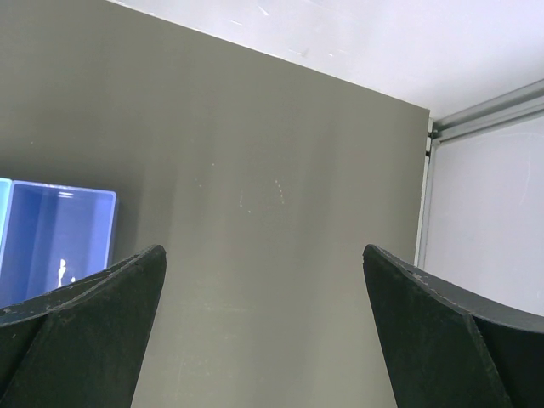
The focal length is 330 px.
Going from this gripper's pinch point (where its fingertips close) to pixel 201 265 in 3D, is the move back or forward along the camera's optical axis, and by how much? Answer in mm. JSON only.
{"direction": "forward", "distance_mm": 216}

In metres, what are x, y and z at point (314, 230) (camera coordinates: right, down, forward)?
(0.053, 0.029, 0.411)

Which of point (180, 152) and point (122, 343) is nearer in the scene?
point (122, 343)

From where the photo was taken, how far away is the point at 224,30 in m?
0.370

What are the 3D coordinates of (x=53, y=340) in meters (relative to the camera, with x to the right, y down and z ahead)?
(-0.048, 0.029, 0.072)

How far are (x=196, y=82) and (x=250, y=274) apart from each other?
0.742 feet

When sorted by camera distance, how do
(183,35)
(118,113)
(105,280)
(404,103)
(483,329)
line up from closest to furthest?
(483,329) < (105,280) < (118,113) < (183,35) < (404,103)

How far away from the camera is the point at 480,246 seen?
42.9cm

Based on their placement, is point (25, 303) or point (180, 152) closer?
point (25, 303)

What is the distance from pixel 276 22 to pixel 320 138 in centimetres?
14.2

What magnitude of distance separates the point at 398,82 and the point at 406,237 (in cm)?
20.4

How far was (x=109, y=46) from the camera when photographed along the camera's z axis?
347 mm

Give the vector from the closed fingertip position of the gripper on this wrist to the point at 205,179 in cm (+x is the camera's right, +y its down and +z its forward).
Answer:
(-7.0, -5.0, 22.3)

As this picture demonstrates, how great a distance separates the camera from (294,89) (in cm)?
41.1

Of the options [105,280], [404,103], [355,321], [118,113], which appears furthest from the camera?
[404,103]

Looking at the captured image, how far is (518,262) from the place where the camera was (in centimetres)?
37.9

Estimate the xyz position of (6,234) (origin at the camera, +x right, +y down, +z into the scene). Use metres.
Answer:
(-0.203, 0.021, 0.252)

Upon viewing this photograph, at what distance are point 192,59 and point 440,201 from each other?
1.319 feet

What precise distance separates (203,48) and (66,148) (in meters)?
0.183

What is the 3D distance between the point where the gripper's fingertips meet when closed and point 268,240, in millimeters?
243

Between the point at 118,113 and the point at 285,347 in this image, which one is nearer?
the point at 118,113

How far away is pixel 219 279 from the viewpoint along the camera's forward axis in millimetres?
371

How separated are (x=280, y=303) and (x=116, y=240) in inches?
7.66

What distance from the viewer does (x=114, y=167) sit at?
343mm

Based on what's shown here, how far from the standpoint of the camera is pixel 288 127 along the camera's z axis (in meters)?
0.406

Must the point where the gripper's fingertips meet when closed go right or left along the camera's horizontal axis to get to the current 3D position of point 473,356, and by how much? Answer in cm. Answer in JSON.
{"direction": "right", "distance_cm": 4.7}

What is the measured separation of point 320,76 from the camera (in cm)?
42.4
